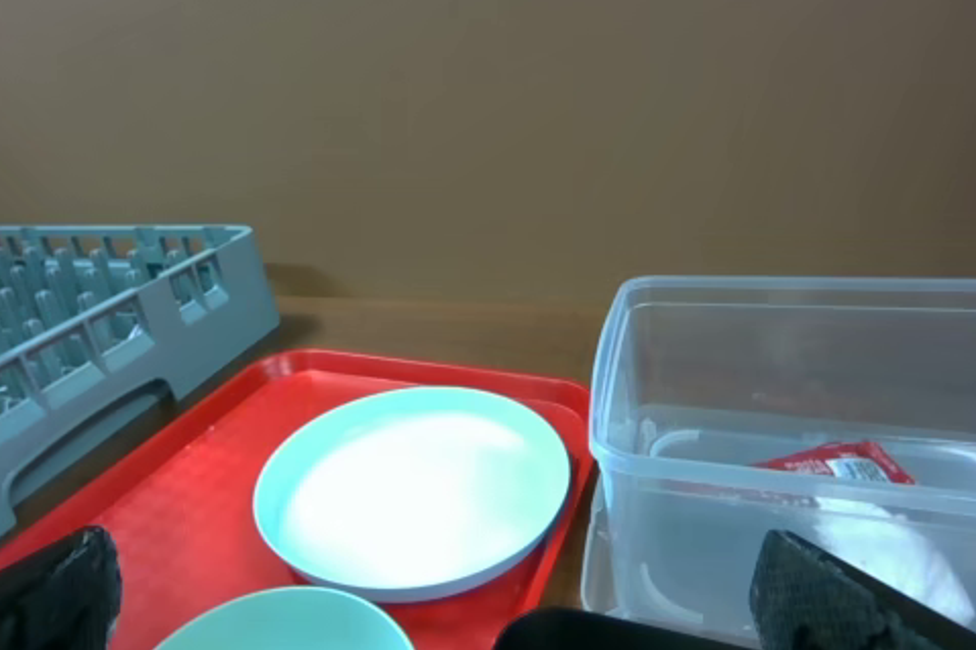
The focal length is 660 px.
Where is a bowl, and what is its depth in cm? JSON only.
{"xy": [290, 636], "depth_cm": 27.7}
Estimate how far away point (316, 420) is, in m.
0.454
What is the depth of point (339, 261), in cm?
69.4
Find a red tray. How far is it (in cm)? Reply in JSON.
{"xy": [168, 500], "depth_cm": 42.1}
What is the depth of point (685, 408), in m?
0.418
